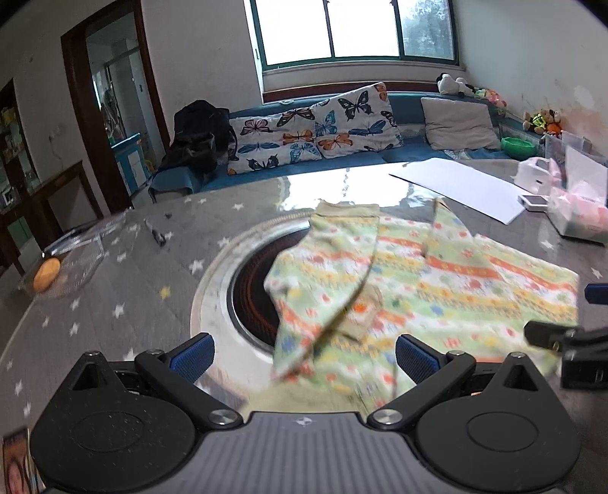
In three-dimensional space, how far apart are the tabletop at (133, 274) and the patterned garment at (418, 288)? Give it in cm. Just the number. 41.7
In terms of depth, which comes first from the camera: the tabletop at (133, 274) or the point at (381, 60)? tabletop at (133, 274)
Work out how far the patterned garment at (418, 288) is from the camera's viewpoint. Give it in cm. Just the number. 29.1
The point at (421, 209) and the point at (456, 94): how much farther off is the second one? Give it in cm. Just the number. 132.2
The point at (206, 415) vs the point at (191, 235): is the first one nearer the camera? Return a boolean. True
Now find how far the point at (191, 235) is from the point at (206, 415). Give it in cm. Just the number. 44.8
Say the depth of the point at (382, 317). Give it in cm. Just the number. 26.9
